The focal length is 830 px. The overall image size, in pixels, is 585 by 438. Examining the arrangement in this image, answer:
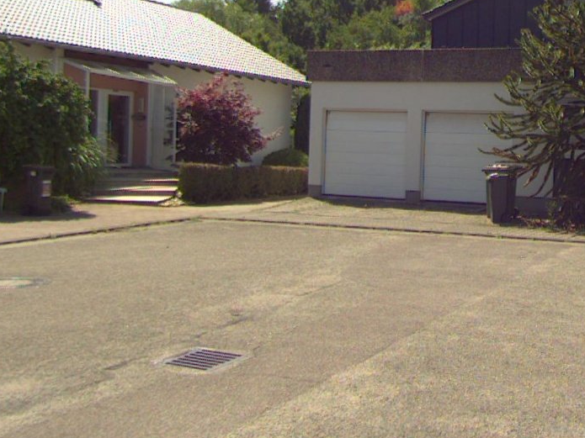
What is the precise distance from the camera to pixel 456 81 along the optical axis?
62.4ft

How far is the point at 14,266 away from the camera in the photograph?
9794 millimetres

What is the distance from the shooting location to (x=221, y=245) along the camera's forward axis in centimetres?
1142

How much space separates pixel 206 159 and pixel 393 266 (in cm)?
1174

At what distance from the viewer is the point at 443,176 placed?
19.5m

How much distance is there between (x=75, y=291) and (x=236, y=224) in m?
6.06

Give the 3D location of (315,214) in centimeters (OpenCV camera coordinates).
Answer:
(48, -7, 1612)

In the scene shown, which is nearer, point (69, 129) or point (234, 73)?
point (69, 129)

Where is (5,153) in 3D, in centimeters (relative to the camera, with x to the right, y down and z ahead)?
(-519, -120, 1647)

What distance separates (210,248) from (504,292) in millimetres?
4417

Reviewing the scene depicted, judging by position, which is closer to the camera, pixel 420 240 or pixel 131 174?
pixel 420 240

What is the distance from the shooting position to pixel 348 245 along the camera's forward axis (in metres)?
11.7

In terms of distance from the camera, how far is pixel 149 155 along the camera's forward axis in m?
24.9

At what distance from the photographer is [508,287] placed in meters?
8.45

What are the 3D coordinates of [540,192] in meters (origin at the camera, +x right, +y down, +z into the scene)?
(5.60, -0.53, 18.14)

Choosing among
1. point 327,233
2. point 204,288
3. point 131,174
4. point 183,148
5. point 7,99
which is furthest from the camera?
point 183,148

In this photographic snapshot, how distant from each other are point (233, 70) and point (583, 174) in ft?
50.9

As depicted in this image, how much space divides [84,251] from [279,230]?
3.60m

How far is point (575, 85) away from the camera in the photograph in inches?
690

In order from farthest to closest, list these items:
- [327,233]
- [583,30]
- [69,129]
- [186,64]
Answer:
[186,64] → [69,129] → [583,30] → [327,233]

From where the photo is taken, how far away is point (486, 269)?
965cm

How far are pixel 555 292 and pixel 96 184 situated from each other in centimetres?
1434

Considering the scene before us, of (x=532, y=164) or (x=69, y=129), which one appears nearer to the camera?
(x=532, y=164)
